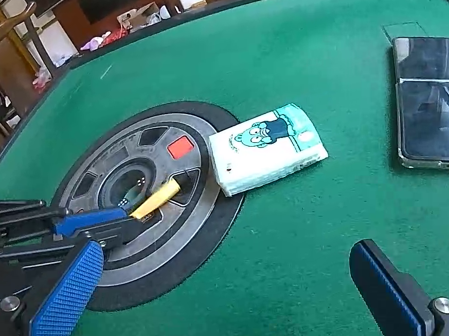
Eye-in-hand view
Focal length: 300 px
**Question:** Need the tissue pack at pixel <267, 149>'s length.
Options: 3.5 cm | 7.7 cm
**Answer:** 7.7 cm

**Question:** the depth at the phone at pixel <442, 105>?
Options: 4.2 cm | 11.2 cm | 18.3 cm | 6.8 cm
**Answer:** 18.3 cm

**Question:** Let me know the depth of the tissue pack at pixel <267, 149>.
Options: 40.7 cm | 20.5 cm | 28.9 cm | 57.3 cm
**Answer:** 20.5 cm

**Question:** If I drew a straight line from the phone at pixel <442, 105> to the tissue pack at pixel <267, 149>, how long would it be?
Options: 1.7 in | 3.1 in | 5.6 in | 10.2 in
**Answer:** 5.6 in

